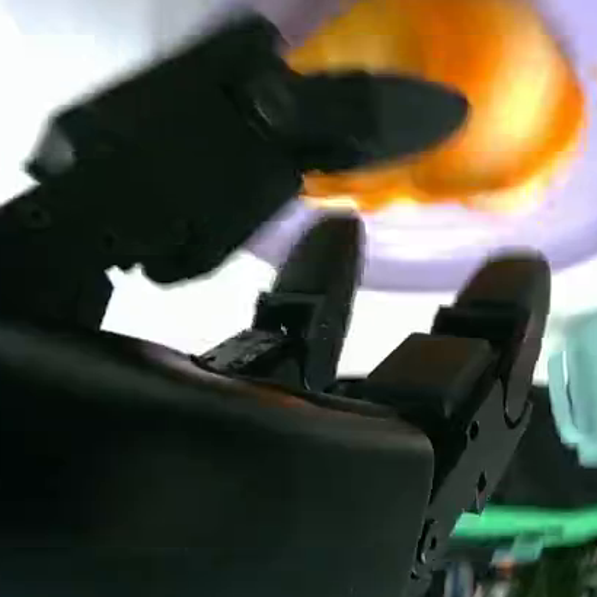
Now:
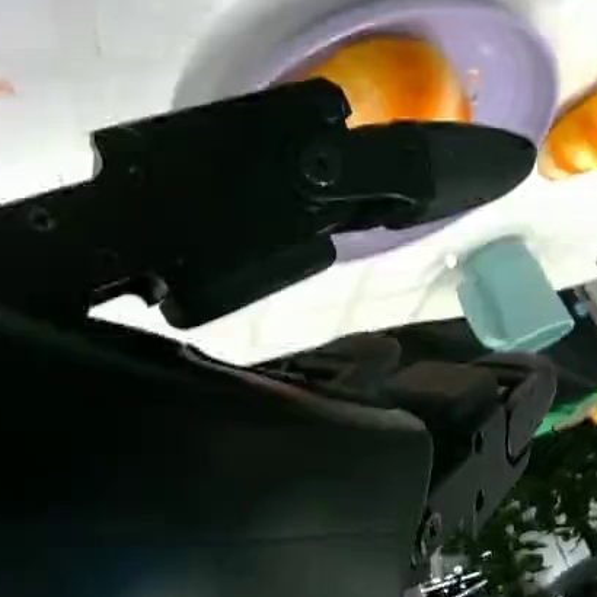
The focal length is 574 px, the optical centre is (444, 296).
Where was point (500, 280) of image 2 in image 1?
out of view
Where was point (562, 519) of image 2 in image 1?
out of view
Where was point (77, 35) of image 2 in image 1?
out of view
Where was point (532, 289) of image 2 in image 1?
out of view
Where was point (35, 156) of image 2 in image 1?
out of view
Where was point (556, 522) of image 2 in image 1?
out of view
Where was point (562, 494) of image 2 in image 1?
out of view
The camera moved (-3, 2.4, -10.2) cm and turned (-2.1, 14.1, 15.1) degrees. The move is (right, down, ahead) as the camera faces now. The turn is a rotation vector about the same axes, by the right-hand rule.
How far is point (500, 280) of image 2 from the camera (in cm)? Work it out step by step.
In image 1: out of view, so can't triangulate
Depth ≈ 49.4 cm
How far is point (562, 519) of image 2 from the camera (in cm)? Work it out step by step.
In image 1: out of view, so can't triangulate
Depth ≈ 403.6 cm
